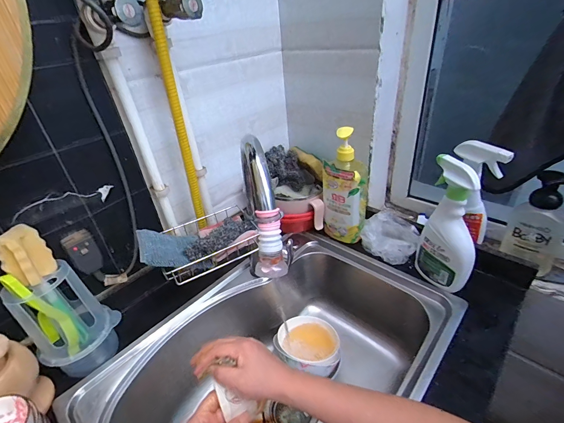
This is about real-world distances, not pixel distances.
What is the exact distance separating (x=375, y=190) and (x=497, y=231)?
0.969 ft

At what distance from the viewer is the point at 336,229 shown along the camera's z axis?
715 mm

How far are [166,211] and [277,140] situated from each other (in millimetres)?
360

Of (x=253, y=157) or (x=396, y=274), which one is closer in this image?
(x=253, y=157)

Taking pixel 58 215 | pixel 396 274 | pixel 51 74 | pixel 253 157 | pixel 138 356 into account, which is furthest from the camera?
pixel 396 274

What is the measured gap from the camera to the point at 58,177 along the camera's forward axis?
47.0cm

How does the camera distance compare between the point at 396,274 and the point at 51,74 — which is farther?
the point at 396,274

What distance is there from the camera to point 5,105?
1.091 ft

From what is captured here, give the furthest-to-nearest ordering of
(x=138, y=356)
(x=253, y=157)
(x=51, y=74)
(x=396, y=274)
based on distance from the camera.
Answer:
(x=396, y=274)
(x=138, y=356)
(x=51, y=74)
(x=253, y=157)

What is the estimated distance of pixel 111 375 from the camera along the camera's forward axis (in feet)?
1.651

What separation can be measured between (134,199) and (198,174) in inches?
5.13

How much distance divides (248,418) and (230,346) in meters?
0.100

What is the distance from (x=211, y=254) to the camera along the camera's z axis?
502mm

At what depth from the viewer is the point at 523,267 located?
55.5cm

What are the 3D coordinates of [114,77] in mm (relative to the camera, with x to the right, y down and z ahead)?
(-258, -207, 462)

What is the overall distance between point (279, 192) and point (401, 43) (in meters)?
0.413

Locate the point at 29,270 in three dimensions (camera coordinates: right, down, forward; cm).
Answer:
(-35.1, 8.2, 41.7)

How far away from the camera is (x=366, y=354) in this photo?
0.657 meters

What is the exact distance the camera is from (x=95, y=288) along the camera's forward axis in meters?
0.534

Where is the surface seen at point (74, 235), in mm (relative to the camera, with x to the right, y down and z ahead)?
(-338, 40, 488)

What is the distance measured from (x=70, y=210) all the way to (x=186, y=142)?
21.8cm

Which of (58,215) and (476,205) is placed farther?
(476,205)

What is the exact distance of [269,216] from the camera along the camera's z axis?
1.188 feet
